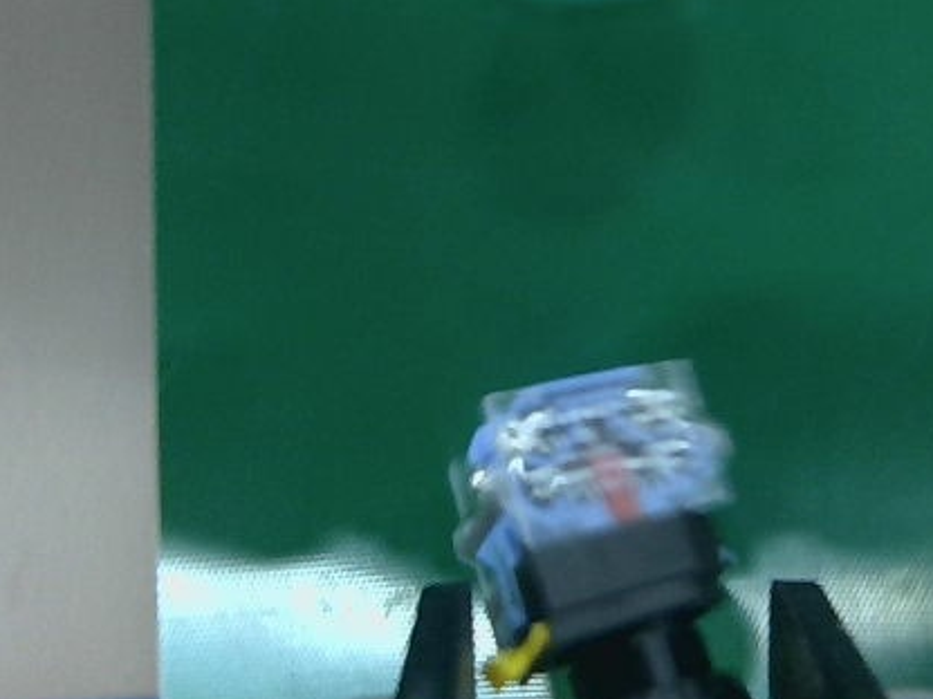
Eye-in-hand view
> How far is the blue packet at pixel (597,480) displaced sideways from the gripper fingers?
left: 0.4 cm
